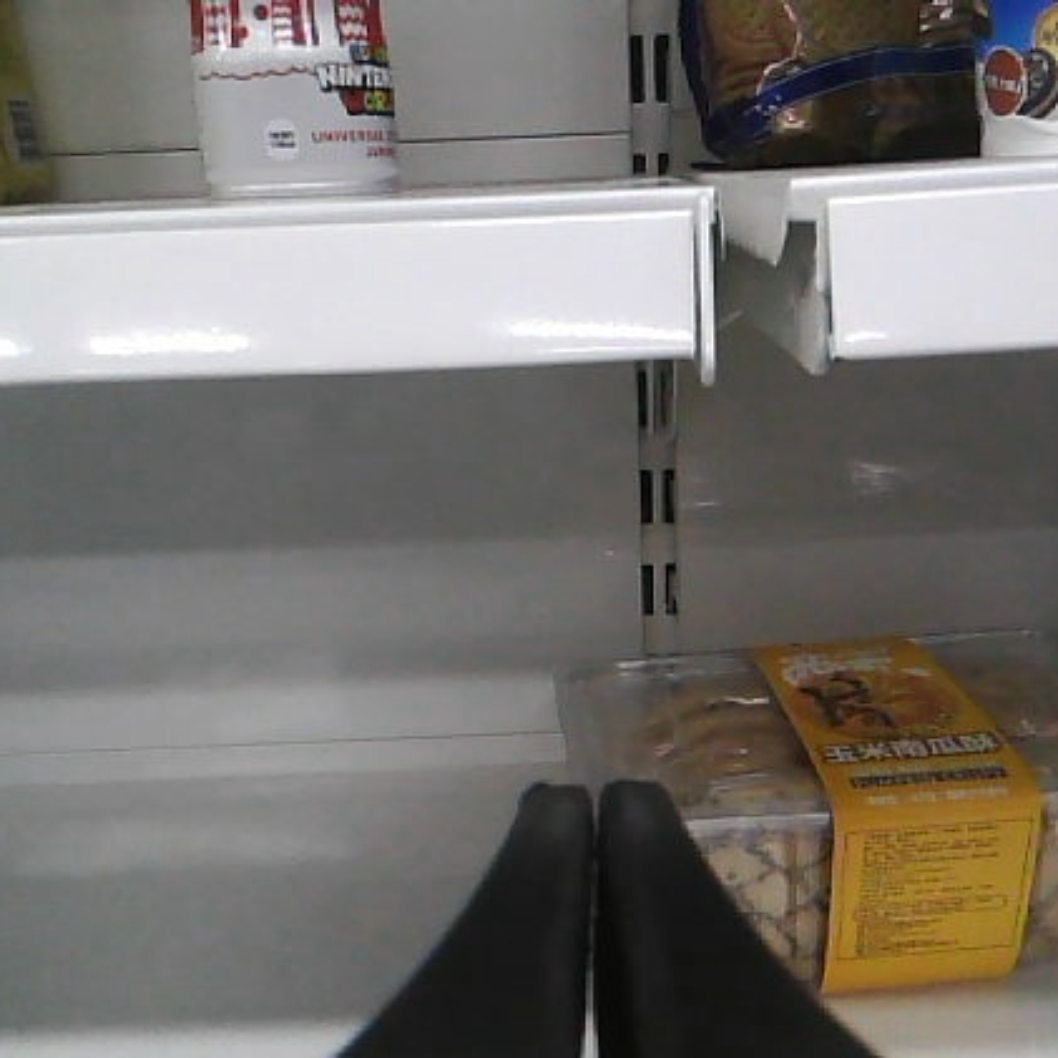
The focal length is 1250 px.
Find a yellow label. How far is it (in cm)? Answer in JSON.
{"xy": [936, 802], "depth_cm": 42.6}
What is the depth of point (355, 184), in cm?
32.3
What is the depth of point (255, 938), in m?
0.523
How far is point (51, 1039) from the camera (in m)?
0.469
